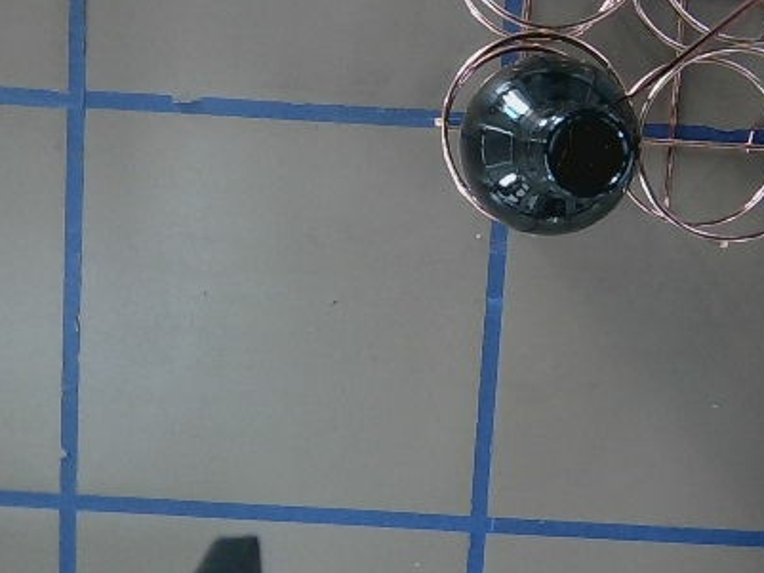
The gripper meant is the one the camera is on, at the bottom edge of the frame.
Depth reading at the bottle located at <551, 138>? Answer: Approx. 24.8 centimeters
Figure out if the end effector must move up or down in its own image frame to point at the bottle located at <551, 138>. Answer: Up
To get my fingers lined up with the bottle located at <551, 138>, which way and how far do I move sideways? Answer: 1.4 centimeters to the right
